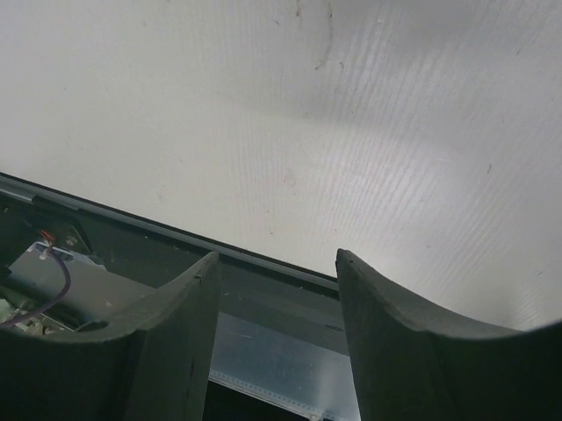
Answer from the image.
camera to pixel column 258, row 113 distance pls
22.8 centimeters
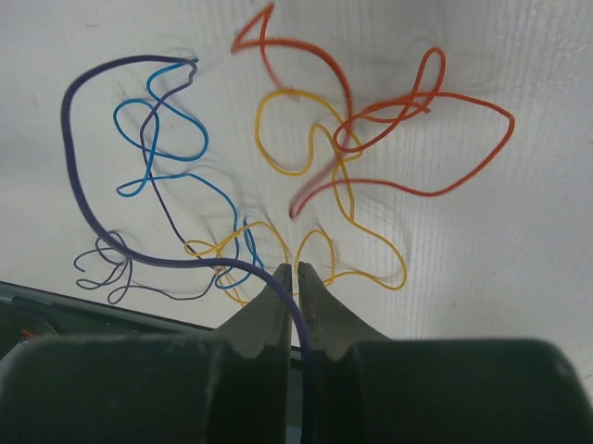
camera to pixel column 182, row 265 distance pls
30.7 centimeters
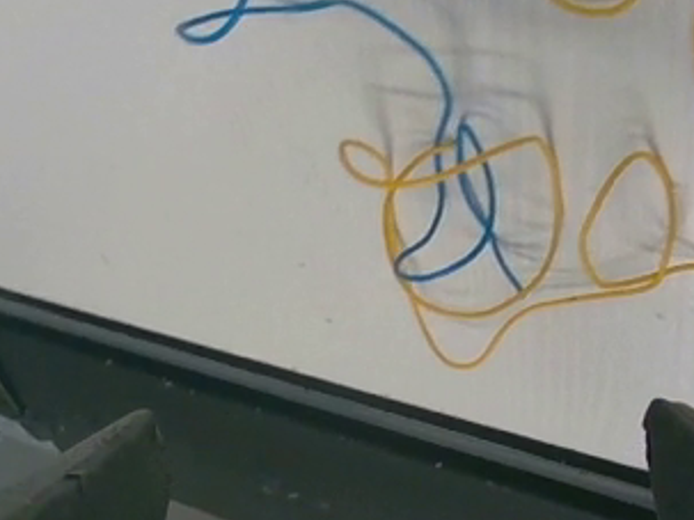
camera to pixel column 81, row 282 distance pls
43.3 centimeters
